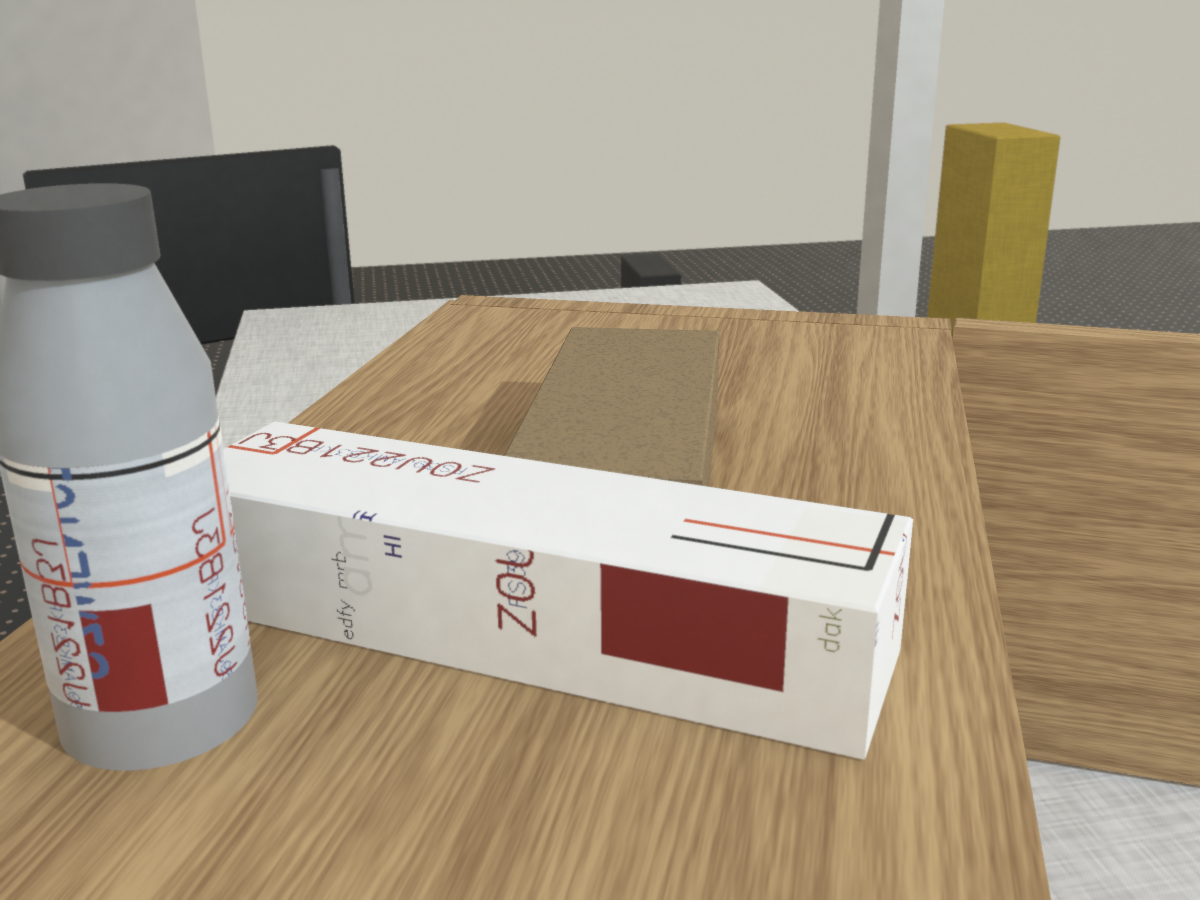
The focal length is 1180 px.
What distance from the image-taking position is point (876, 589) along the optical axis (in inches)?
9.73

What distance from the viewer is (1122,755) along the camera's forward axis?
61.9 centimetres

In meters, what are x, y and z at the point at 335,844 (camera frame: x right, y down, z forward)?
(-0.052, 0.077, 0.232)

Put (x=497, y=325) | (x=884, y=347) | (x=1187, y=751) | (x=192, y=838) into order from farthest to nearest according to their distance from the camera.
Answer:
1. (x=1187, y=751)
2. (x=497, y=325)
3. (x=884, y=347)
4. (x=192, y=838)

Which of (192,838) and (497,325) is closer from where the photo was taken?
(192,838)

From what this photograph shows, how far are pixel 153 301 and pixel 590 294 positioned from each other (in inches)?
53.05

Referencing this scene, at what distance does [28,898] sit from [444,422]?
9.92 inches

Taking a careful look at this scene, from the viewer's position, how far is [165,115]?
491.4 centimetres

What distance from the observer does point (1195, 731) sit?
1.976 ft

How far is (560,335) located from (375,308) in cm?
100.4

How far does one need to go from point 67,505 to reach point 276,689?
7.4 cm

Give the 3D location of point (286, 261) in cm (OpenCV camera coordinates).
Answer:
(-45.6, -27.4, 171.7)

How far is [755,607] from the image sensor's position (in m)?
0.25

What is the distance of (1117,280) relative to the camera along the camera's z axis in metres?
4.36

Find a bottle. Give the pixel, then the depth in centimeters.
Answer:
(117,484), 23.0 centimeters

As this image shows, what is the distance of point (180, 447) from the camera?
23.7cm

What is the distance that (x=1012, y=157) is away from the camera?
284.2 centimetres

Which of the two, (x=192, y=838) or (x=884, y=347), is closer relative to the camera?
(x=192, y=838)
